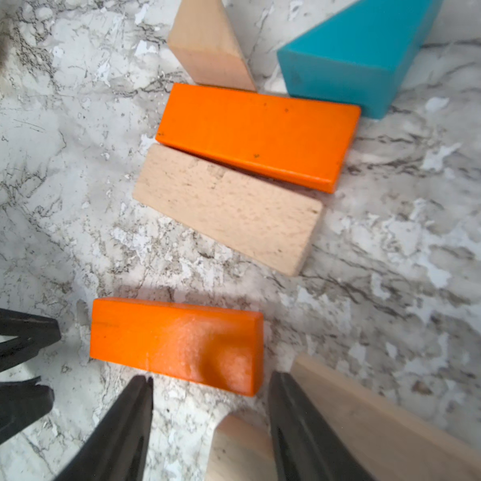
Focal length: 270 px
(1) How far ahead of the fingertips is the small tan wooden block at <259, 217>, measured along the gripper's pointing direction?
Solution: Roughly 3.6 centimeters ahead of the tips.
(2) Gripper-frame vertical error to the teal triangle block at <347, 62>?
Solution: Move the gripper 9.6 centimeters up.
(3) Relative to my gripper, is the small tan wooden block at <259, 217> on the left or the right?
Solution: Looks like right.
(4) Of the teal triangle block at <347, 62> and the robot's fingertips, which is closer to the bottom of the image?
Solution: The robot's fingertips are nearer the bottom of the image than the teal triangle block at <347, 62>.
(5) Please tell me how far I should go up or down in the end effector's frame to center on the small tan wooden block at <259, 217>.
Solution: Shift 4.8 centimeters up.
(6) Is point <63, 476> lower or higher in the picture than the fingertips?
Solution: In the picture, point <63, 476> appears lower than the fingertips.
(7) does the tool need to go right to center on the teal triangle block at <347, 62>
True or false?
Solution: True
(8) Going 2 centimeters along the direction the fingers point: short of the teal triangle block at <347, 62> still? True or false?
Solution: True
